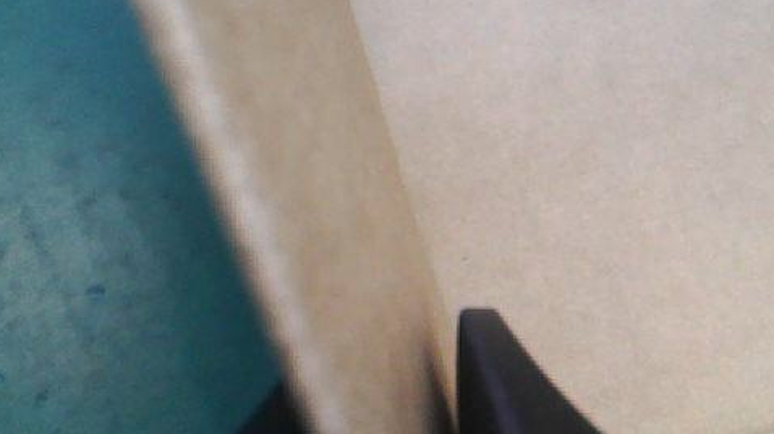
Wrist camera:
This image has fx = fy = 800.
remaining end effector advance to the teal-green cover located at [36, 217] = 0.055 m
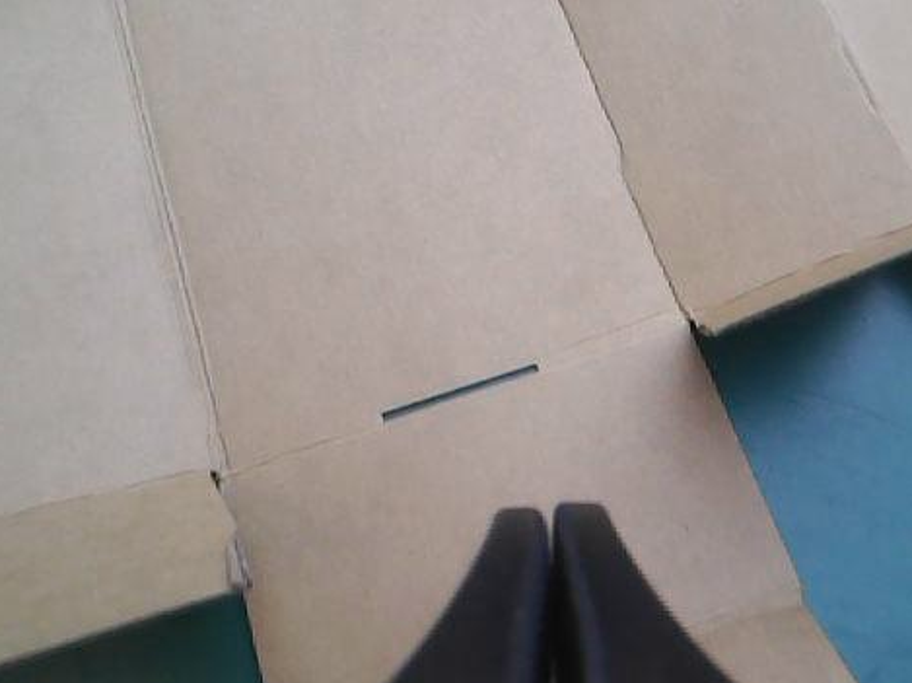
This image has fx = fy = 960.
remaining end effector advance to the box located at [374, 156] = 0.277 m
